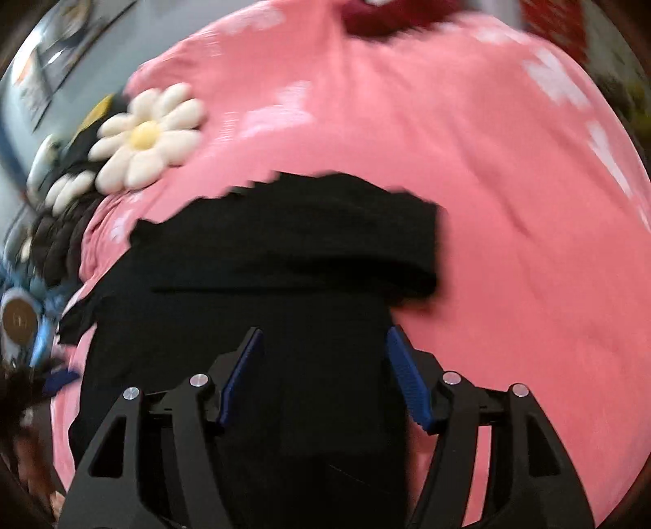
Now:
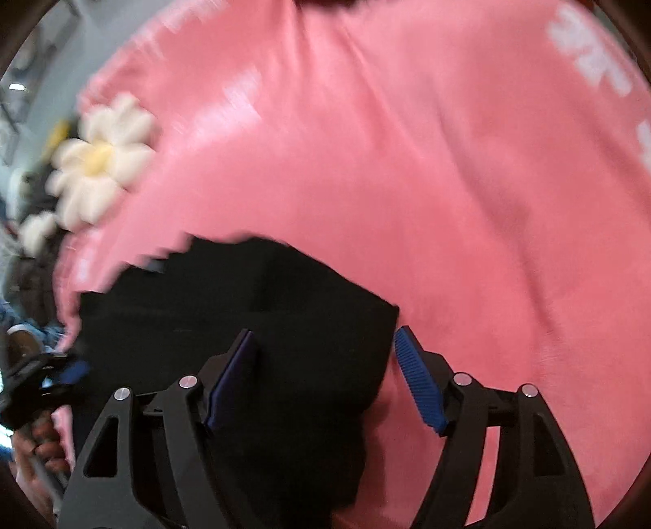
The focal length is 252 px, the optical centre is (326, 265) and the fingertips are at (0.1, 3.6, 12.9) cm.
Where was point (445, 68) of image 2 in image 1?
[458, 96]
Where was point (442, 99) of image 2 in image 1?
[456, 117]
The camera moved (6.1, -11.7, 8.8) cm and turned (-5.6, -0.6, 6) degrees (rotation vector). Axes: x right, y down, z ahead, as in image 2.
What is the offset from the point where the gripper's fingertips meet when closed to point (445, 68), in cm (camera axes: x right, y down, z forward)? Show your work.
In image 1: (458, 96)
Lens distortion: too large to triangulate
Depth ≈ 17.1 cm
Right of the camera ≈ 11.8 cm
Down from the camera ≈ -19.5 cm
From the fingertips = (right, down, depth) - fingertips = (11.8, -19.5, 17.1) - (0.1, 3.6, 12.9) = (11.7, -23.1, 4.2) cm
Between the fingers? no
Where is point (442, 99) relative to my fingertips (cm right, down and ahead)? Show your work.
In image 1: (456, 117)
Lens distortion: too large to triangulate
Depth ≈ 18.7 cm
Right of the camera ≈ 11.3 cm
Down from the camera ≈ -16.2 cm
From the fingertips = (right, down, depth) - fingertips = (11.3, -16.2, 18.7) - (0.1, 3.6, 12.9) = (11.2, -19.8, 5.8) cm
Between the fingers? no
